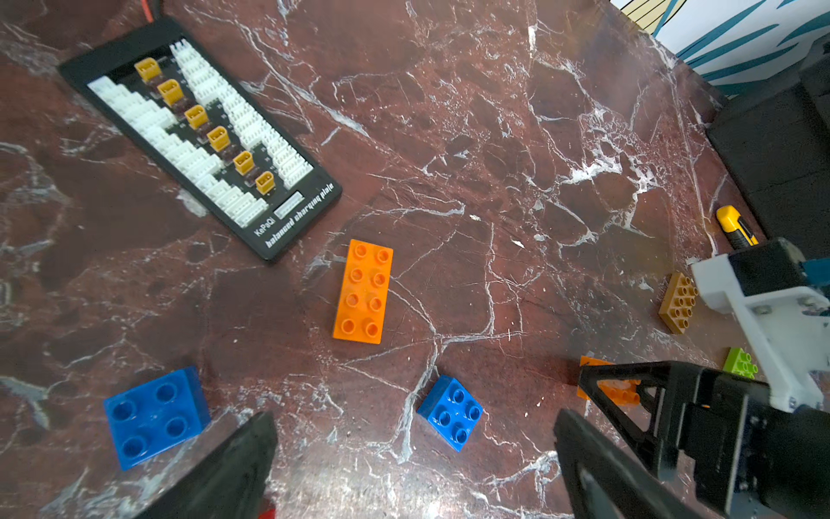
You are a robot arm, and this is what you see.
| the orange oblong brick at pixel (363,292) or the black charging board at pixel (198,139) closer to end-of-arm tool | The orange oblong brick. |
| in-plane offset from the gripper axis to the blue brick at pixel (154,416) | Left by 0.123m; down by 0.037m. |
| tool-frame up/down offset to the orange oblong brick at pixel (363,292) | Down by 0.020m. |
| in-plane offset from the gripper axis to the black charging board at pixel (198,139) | Left by 0.127m; up by 0.070m. |
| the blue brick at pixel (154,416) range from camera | 0.138m. |
